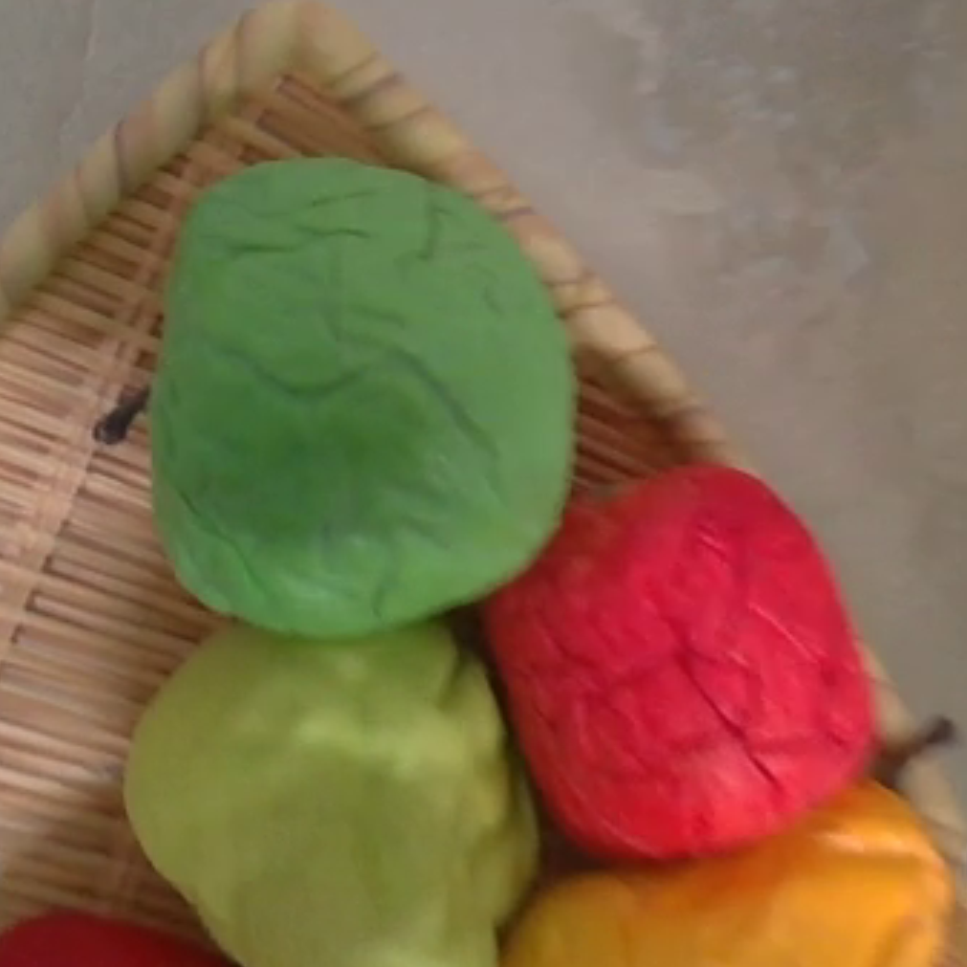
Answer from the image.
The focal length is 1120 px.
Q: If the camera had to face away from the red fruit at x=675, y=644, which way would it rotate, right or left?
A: left
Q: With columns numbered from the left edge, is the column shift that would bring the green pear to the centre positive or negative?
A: positive
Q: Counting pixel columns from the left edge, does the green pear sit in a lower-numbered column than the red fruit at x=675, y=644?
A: yes
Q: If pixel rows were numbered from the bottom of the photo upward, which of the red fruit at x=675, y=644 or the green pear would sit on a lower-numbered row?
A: the green pear
